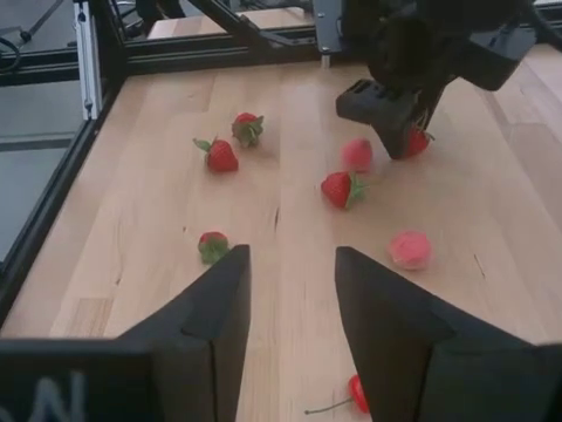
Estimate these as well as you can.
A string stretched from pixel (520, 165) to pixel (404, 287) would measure 14.7 inches.
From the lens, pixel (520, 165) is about 15.1 inches away.
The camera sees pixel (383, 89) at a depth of 12.3 inches.
